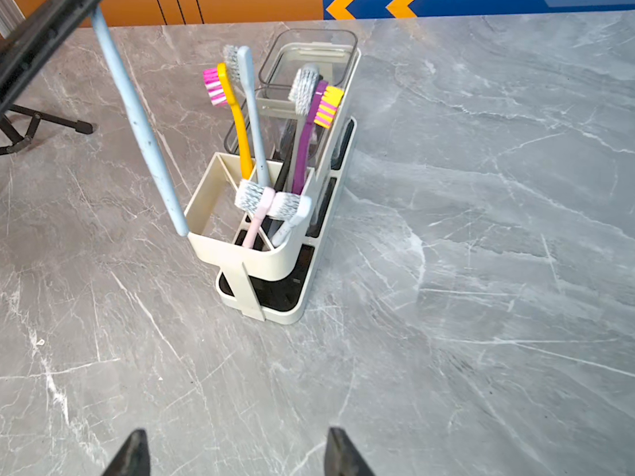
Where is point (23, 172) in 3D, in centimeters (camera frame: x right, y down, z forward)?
(-39.8, -8.3, 45.2)

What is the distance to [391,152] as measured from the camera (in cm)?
43.2

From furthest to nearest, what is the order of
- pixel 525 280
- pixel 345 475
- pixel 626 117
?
pixel 626 117 > pixel 525 280 > pixel 345 475

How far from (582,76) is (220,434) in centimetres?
49.2

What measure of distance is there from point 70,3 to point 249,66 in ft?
0.368

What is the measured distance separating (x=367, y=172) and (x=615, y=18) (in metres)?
0.340

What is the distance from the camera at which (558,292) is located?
13.73 inches

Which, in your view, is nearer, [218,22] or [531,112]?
[531,112]

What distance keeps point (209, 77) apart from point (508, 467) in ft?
0.990

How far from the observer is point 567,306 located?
34.3 cm

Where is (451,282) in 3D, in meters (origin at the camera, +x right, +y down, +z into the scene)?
(0.106, 0.034, 0.355)

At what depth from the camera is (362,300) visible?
348mm

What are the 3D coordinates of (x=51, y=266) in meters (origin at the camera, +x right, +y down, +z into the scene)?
(-0.293, 0.030, 0.375)

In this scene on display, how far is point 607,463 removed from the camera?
0.953ft

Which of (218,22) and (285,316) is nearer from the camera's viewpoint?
(285,316)

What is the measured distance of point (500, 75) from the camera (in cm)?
48.1

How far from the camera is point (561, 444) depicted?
0.970ft

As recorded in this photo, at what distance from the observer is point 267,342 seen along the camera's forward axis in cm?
33.0

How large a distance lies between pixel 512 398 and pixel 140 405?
0.927ft

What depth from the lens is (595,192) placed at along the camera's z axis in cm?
39.5

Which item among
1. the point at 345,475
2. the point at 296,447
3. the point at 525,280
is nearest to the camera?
the point at 345,475

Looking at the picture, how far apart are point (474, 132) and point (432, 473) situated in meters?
0.306

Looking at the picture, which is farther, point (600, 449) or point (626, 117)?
point (626, 117)
